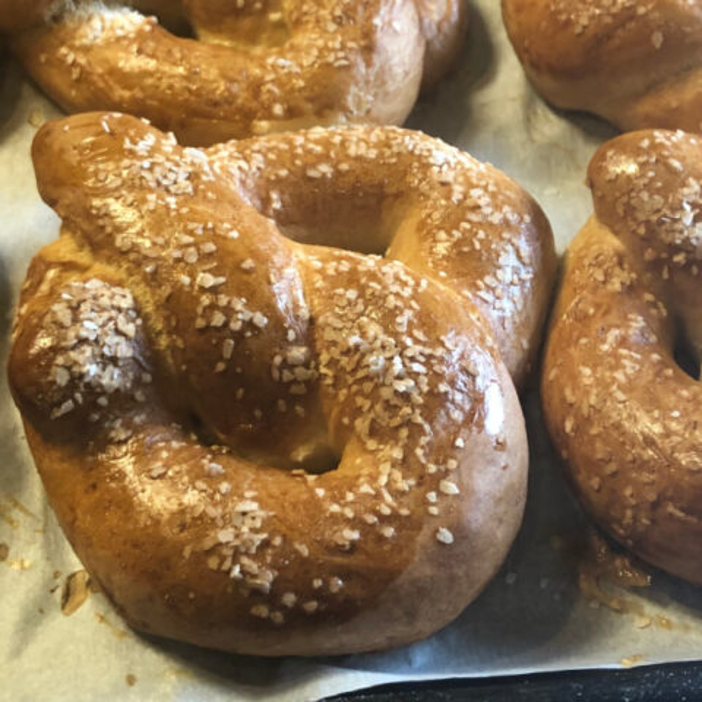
the pretzel knot near 282,378 width estimate:
11.7 centimetres.
